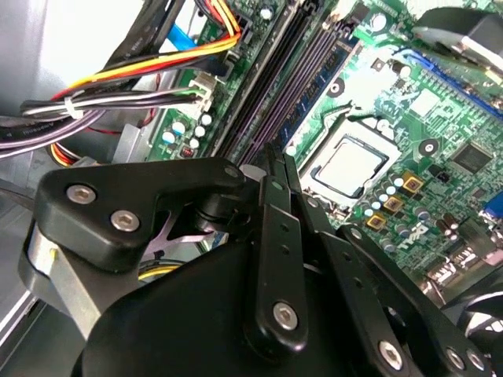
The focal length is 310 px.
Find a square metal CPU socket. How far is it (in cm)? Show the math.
Location: (354, 157)
Edge pixels: (320, 194), (377, 132)
Apparent size = sqrt((377 - 320)^2 + (194 - 132)^2) = 84 px
Physical size: about 5.4 cm
Distance from the camera = focal length * physical size / apparent size = 310 * 5.4 / 84 = 19.9 cm
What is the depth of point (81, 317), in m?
0.069
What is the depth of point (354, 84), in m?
0.180
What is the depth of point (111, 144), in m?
0.221
